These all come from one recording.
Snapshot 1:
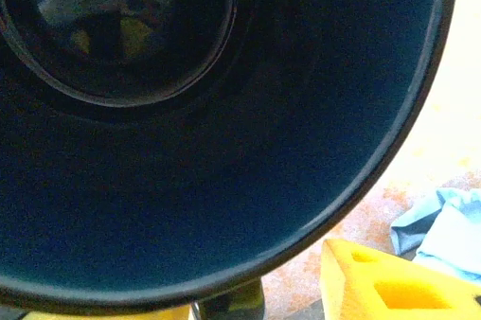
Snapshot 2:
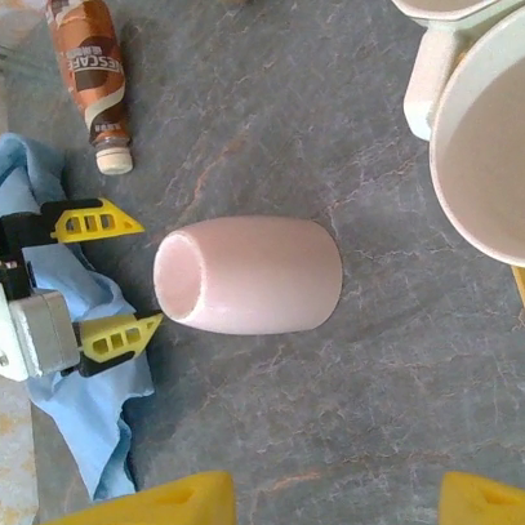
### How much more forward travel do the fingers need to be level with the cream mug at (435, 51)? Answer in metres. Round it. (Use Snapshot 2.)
0.13

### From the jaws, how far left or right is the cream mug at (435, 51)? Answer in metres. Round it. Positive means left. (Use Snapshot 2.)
-0.03

